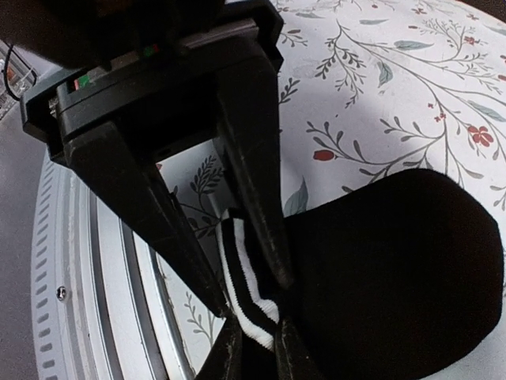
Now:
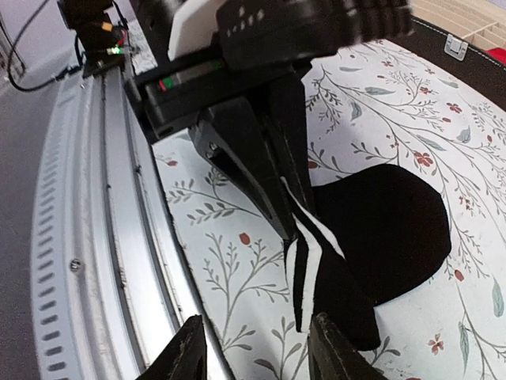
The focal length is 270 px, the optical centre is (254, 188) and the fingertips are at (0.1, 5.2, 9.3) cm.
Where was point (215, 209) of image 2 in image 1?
[200, 226]
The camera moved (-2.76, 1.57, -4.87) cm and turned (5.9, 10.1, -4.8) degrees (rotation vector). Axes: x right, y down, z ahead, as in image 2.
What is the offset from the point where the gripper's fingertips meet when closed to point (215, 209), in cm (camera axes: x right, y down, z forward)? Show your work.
In image 1: (200, 226)
Lens distortion: small
Without the rotation = (200, 226) rotated by (-5.9, -10.1, 4.8) degrees = (142, 251)
Disparity in x = 142 − 215 = -73 px
Pixels from centre = 142 − 254 = -112 px
Depth = (focal length × move right − pixels from centre × move ahead) / disparity = (270 × (-2.76) − (-112) × (-4.87)) / (-73) = (-745.2 − 545.44) / (-73) = -1290.64 / (-73) = 17.7 cm
Right of the camera = (x − centre x) × depth / focal length = (215 − 254) × 17.7 / 270 = -2.6 cm
Down from the camera = (y − centre y) × depth / focal length = (209 − 188) × 17.7 / 270 = 1.4 cm
Offset = (right, down, depth) − fingertips = (-2.6, 1.4, 17.7) − (0.1, 5.2, 9.3) = (-2.7, -3.8, 8.4) cm
Between the fingers? no
